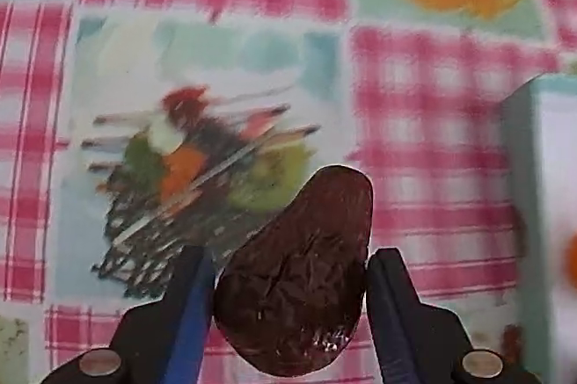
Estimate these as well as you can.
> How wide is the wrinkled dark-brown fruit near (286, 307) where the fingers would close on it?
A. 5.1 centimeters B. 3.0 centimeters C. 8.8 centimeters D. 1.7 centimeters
B.
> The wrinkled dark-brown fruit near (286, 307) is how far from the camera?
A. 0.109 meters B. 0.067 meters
A.
